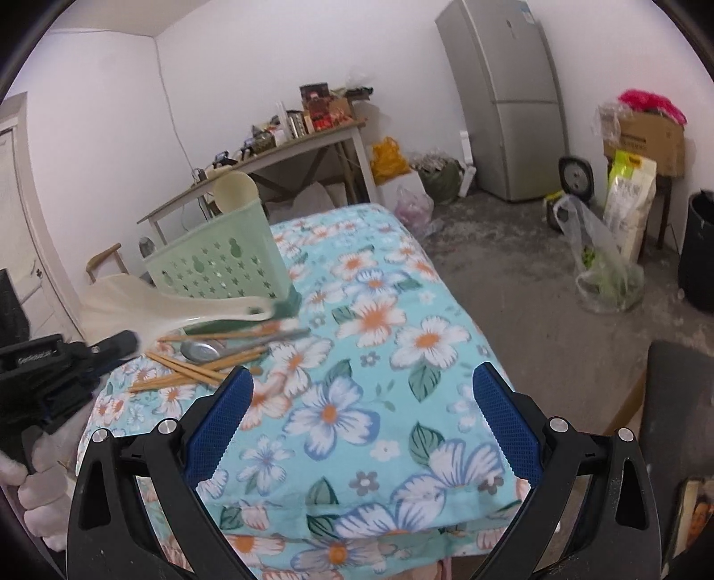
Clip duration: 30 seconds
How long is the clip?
The clip is 30 seconds long.

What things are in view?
There is a table with a floral cloth, a green basket, some utensils, a fridge, a cardboard box and several bags.

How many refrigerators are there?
There is one refrigerator.

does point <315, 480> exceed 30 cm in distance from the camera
Nope.

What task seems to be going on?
Utensils seem to be getting sorted into or out of a basket on the table.

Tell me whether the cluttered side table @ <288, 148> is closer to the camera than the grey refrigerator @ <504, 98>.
Yep.

